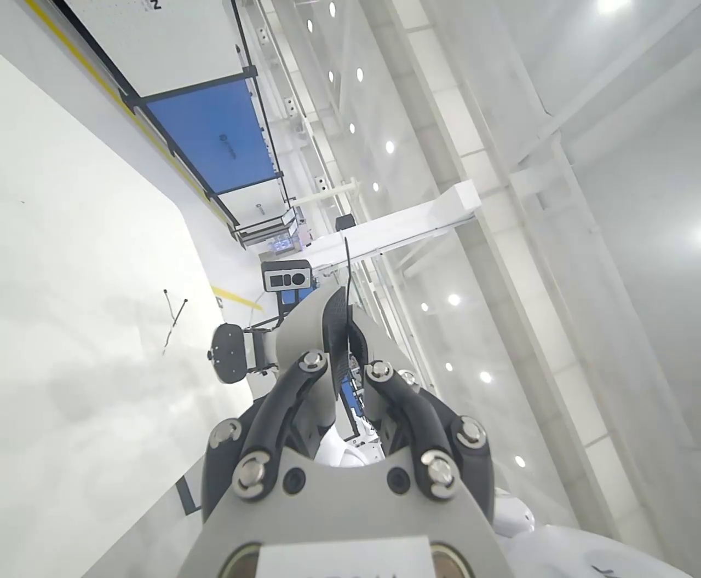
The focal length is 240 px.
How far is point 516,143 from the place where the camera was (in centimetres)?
267.6

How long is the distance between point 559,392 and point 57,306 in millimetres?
3782

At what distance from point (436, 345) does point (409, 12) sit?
494.0 centimetres

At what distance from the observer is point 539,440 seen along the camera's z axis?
324.7 cm

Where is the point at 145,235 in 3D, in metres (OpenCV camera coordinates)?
(-0.371, -0.111, 0.459)

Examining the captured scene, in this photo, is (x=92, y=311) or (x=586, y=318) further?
(x=586, y=318)

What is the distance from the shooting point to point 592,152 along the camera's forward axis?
7.187 ft

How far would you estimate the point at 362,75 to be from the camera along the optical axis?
12.690 feet

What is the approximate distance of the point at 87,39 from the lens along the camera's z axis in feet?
3.909

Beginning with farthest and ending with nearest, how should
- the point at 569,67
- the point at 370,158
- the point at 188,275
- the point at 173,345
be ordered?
the point at 370,158 > the point at 569,67 > the point at 188,275 > the point at 173,345

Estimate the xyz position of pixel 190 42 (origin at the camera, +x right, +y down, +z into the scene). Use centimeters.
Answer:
(-82.8, -136.5, 132.4)

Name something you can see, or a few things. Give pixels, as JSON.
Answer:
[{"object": "zip tie", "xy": [349, 275]}]

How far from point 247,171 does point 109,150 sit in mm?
2106

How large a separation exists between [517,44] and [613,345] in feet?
10.305

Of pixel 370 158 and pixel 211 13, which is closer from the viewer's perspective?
pixel 211 13

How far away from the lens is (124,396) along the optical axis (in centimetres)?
29.8

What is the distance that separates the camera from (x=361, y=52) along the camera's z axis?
12.146 ft

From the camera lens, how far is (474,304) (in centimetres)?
363.8
